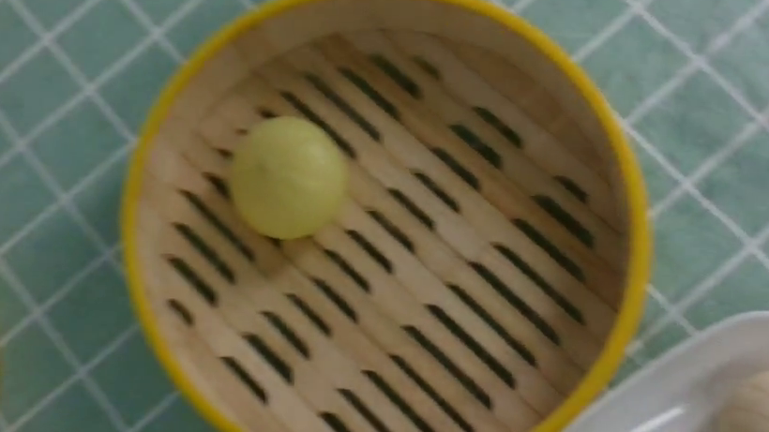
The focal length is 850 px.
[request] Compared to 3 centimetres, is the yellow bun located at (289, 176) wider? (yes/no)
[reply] yes
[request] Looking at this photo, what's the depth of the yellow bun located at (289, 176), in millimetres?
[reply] Close to 372 millimetres.
